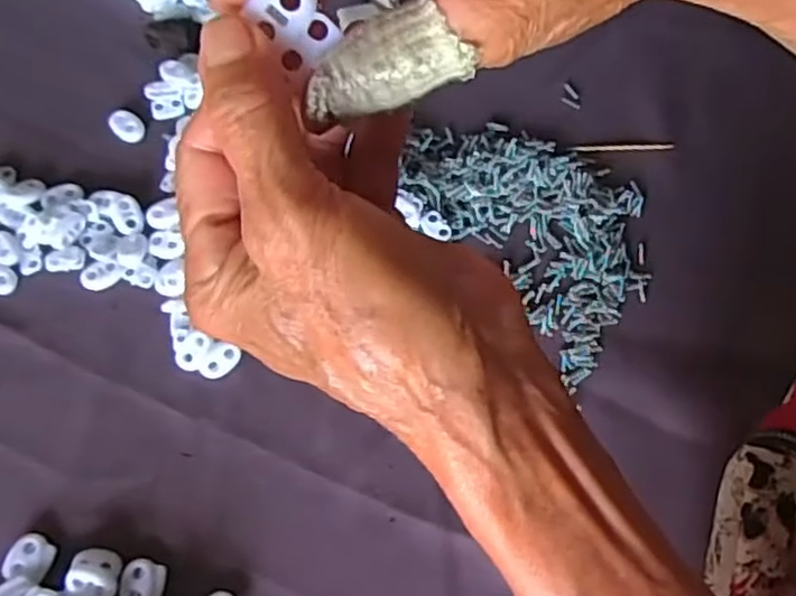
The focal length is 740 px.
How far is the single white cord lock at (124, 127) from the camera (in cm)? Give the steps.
Edges: (108, 127), (145, 127)
Actual size ≈ 2.2 cm
Size in the image = 145 - 108 = 37 px
Distance from the camera = focal length · actual size / size in the image = 740 · 2.2 / 37 = 44.0 cm
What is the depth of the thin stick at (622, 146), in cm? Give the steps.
Edges: (569, 148), (674, 146)
Actual size ≈ 6.3 cm
Size in the image = √((674 - 569)² + (148 - 146)²) = 105 px
Distance from the camera = focal length · actual size / size in the image = 740 · 6.3 / 105 = 44.4 cm
